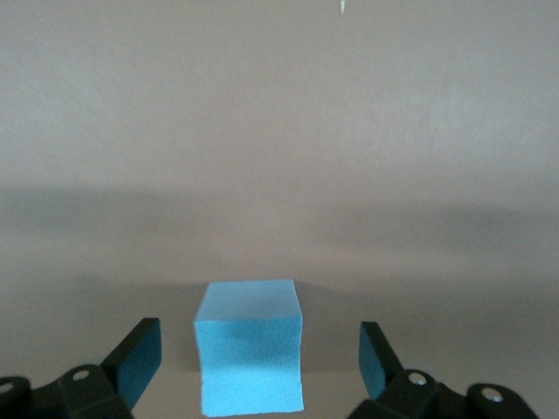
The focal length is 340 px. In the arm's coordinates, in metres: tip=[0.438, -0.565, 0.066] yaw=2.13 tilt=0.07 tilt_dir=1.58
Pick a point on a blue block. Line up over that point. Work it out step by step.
Blue block: at (249, 348)
Spot straight below the gripper: (261, 327)
Error right in the image ≈ -0.007 m
Error up in the image ≈ -0.011 m
Image right, in the arm's axes = (cos(yaw), sin(yaw)) = (cos(2.13), sin(2.13)) = (-0.531, 0.848)
Image up, in the arm's axes = (-sin(yaw), cos(yaw)) = (-0.848, -0.531)
Move = error right * image right + error up * image up = -0.007 * (-0.531, 0.848) + (-0.011) * (-0.848, -0.531) = (0.013, 0.000) m
Target = tip + move = (0.438, -0.565) + (0.013, 0.000) = (0.451, -0.565) m
Distance to move = sqrt(0.013^2 + 0.000^2) = 0.013 m
Lined up to begin with (within 0.02 m)? 0.013 < 0.02, so yes
